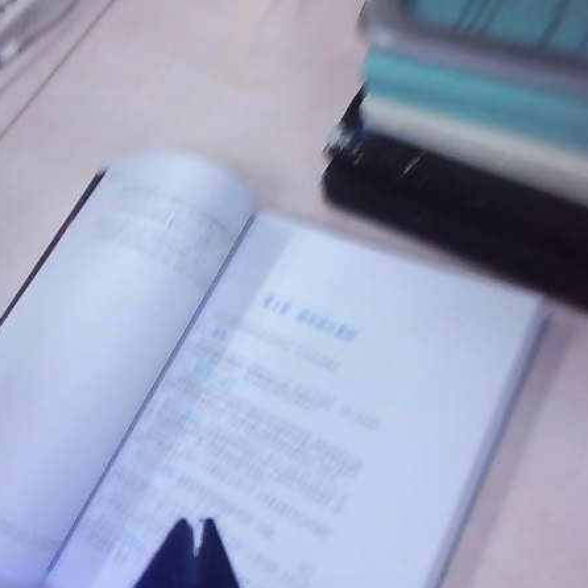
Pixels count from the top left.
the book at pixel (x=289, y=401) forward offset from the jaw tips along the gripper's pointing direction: 19.5 cm.
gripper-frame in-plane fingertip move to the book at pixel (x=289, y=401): 2.3 cm to the right and 14.8 cm down.
